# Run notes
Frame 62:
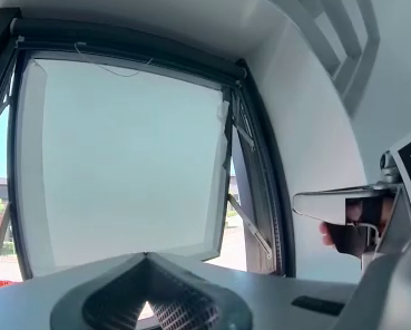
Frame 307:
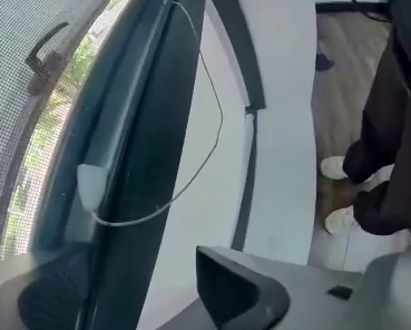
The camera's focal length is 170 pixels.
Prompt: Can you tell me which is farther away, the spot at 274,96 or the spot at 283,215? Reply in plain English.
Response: The spot at 274,96.

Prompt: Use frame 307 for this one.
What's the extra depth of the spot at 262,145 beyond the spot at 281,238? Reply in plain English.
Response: That's about 148 millimetres.

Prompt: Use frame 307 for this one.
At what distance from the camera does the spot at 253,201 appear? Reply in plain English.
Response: 871 millimetres.

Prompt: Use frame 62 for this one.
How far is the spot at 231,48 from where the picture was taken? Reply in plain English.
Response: Estimated at 661 millimetres.

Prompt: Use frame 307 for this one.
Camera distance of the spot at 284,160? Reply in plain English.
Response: That's 906 millimetres.

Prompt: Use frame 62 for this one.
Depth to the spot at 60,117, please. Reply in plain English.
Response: It's about 365 millimetres away.

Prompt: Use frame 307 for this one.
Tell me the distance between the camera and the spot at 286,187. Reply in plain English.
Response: The camera is 865 millimetres from the spot at 286,187.

